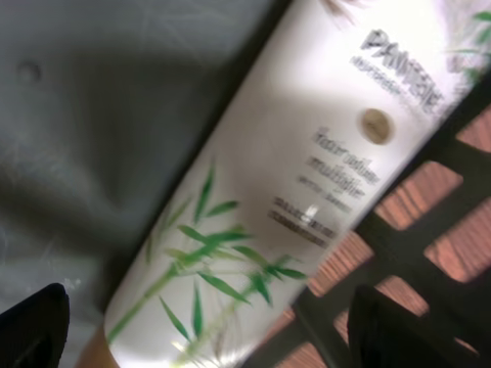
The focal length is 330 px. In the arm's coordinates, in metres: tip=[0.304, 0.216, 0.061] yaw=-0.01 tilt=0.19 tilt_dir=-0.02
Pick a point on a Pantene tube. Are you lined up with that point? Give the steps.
Pantene tube: at (366, 67)
Where the gripper would land: (199, 301)
Offset right in the image ≈ 0.045 m
Offset up in the image ≈ 0.062 m
Image right, in the arm's axes = (cos(yaw), sin(yaw)) = (cos(-0.01), sin(-0.01)) = (1.000, -0.010)
Image up, in the arm's axes = (-sin(yaw), cos(yaw)) = (0.010, 1.000)
Move = offset right × image right + offset up × image up = 0.045 × (1.000, -0.010) + 0.062 × (0.010, 1.000) = (0.046, 0.062) m
Goal = tip + move = (0.304, 0.216) + (0.046, 0.062) = (0.350, 0.278) m
Distance to move = √(0.046² + 0.062²) = 0.077 m
Lined up (within 0.02 m)? 0.077 ≥ 0.02, so no
